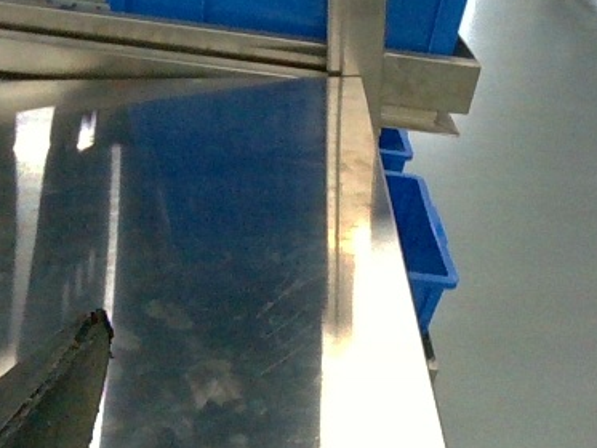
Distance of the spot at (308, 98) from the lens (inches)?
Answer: 27.7 in
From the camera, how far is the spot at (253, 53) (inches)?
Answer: 30.7 in
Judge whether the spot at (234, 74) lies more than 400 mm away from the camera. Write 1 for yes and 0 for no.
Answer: 1
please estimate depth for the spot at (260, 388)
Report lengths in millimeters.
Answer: 361 mm
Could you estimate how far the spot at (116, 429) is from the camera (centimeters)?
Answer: 33.8 cm
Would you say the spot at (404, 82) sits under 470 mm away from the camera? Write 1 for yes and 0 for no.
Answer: 0
